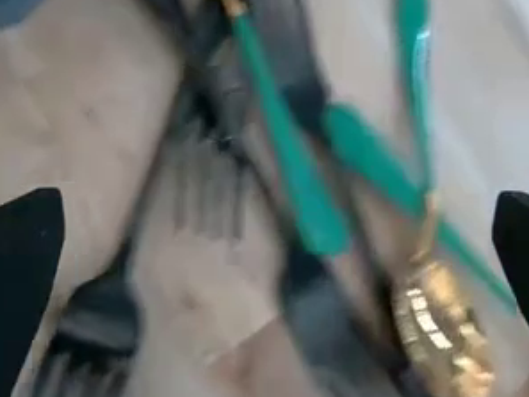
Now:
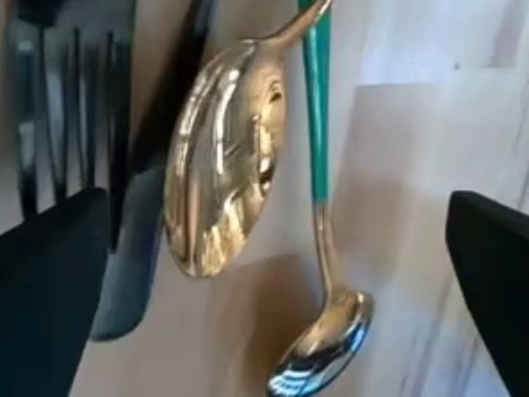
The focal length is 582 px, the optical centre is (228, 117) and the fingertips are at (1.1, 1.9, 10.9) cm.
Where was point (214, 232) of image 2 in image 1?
[461, 380]
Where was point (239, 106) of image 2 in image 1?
[431, 305]
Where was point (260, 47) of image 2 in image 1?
[416, 262]
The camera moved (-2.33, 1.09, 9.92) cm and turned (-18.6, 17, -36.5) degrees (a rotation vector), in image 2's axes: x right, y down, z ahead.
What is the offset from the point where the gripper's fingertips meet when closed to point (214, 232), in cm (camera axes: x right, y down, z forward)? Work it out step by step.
Match in image 1: (461, 380)
Lens distortion: small
Without the rotation = (461, 380) rotated by (18.6, -17, 36.5) degrees = (155, 204)
Parallax in x = 155 − 214 = -59 px
Pixels from centre = 155 − 228 = -73 px
Depth = (focal length × move right − pixels from centre × move ahead) ÷ parallax = (582 × (-2.33) − (-73) × 9.92) ÷ (-59) = (-1356.06 − (-724.16)) ÷ (-59) = -631.9 ÷ (-59) = 10.7 cm
Right of the camera = (x − centre x) × depth ÷ focal length = (214 − 228) × 10.7 ÷ 582 = -0.3 cm
Down from the camera = (y − centre y) × depth ÷ focal length = (232 − 117) × 10.7 ÷ 582 = 2.1 cm
From the fingertips = (right, down, depth) − fingertips = (-0.3, 2.1, 10.7) − (1.1, 1.9, 10.9) = (-1.4, 0.2, -0.2) cm
Between the fingers? yes
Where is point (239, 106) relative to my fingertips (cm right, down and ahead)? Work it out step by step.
Match in image 1: (431, 305)
Lens distortion: small
Without the rotation = (431, 305) rotated by (18.6, -17, 36.5) degrees = (173, 141)
Parallax in x = 173 − 239 = -66 px
Pixels from centre = 173 − 228 = -55 px
Depth = (focal length × move right − pixels from centre × move ahead) ÷ parallax = (582 × (-2.33) − (-55) × 9.92) ÷ (-66) = (-1356.06 − (-545.6)) ÷ (-66) = -810.46 ÷ (-66) = 12.3 cm
Right of the camera = (x − centre x) × depth ÷ focal length = (239 − 228) × 12.3 ÷ 582 = 0.2 cm
Down from the camera = (y − centre y) × depth ÷ focal length = (106 − 117) × 12.3 ÷ 582 = -0.2 cm
From the fingertips = (right, down, depth) − fingertips = (0.2, -0.2, 12.3) − (1.1, 1.9, 10.9) = (-0.9, -2.1, 1.4) cm
Between the fingers? no
